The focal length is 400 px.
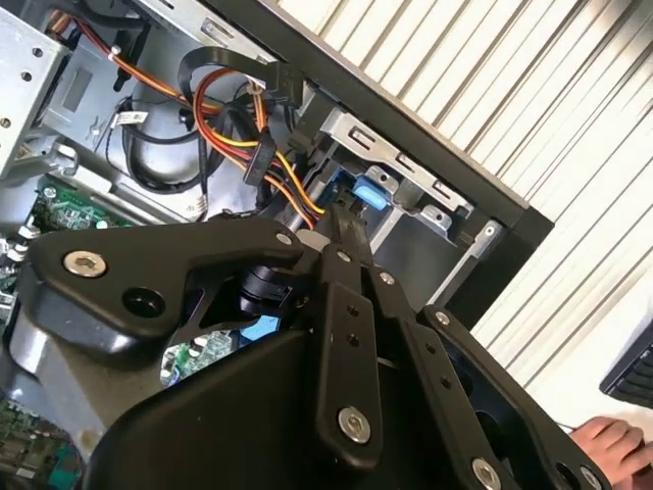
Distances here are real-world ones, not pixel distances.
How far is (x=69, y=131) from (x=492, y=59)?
0.333 m

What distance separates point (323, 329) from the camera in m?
0.083

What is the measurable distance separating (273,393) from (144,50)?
310 millimetres

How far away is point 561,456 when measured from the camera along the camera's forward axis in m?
0.082

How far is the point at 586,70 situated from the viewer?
0.360 m

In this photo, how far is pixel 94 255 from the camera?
2.85 inches

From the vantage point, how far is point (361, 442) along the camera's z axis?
0.061 meters

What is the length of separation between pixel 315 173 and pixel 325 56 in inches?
3.47

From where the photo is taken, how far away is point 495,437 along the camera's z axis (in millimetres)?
94

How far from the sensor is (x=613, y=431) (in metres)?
0.660

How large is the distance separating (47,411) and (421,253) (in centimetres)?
23.1

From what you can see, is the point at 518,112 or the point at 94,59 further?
the point at 518,112

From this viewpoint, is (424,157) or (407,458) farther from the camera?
(424,157)

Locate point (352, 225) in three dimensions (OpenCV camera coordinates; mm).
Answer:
(10, -7, 155)

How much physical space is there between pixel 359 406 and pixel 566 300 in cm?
46.0

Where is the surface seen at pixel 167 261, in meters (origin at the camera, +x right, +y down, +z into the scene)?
(-0.032, 0.004, 0.081)

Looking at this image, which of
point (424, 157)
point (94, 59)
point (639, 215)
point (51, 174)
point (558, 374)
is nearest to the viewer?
point (424, 157)

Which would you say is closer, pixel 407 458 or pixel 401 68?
pixel 407 458

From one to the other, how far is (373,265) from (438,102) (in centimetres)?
26.6

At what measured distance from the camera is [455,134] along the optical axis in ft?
1.183

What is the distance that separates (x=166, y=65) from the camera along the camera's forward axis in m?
0.304

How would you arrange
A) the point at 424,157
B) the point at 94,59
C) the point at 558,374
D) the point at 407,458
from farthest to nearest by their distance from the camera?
the point at 558,374 → the point at 94,59 → the point at 424,157 → the point at 407,458

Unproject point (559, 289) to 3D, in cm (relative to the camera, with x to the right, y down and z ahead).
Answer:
(25.5, 4.9, 43.7)
